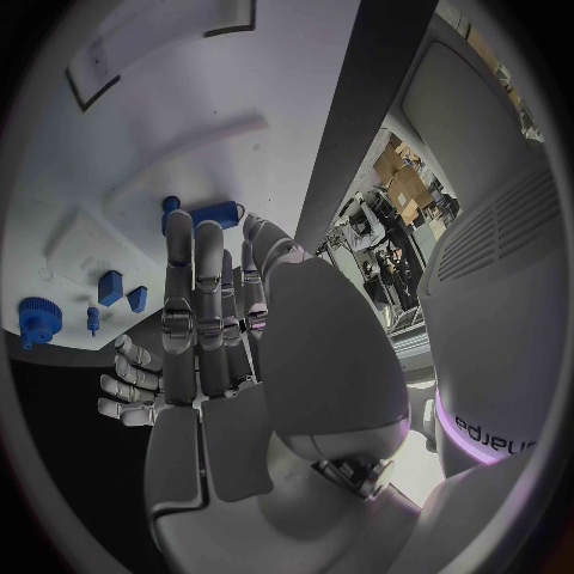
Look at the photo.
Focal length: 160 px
### Is the spot at pixel (388, 178) less than 300 centimeters out from the lens?
Yes.

### What's the z-distance of the spot at pixel (340, 220) from the camera (centimeters)?
212 centimeters.

### Could you estimate how far the spot at pixel (392, 251) is from the camera (centimeters)?
215 centimeters.

### distance camera the spot at pixel (411, 237)
[centimeters]
205 centimeters.

### Based on this photo, what's the distance between the spot at pixel (229, 207) and the spot at pixel (411, 237) (centimeters)?
290 centimeters.

### depth of the spot at pixel (279, 196)
[centimeters]
15 centimeters.

